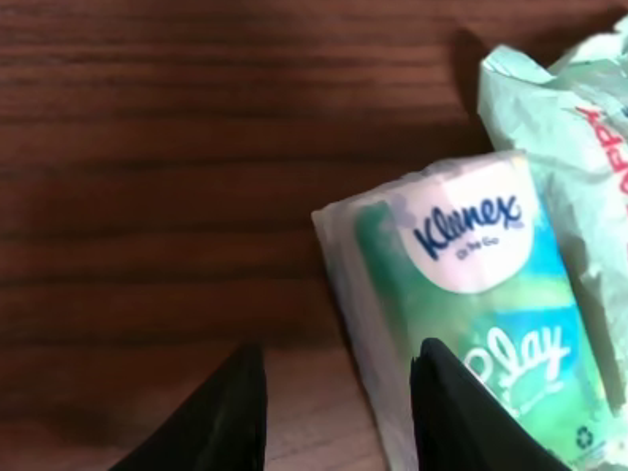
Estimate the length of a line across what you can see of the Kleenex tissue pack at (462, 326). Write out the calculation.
Actual size ~ 5.2 cm
Endpoints: (356, 361), (572, 292)
Size in pixels = sqrt((572 - 356)**2 + (361 - 292)**2) = 227 px
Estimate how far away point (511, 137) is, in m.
0.125
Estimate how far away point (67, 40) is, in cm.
12.1
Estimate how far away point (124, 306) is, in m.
0.117
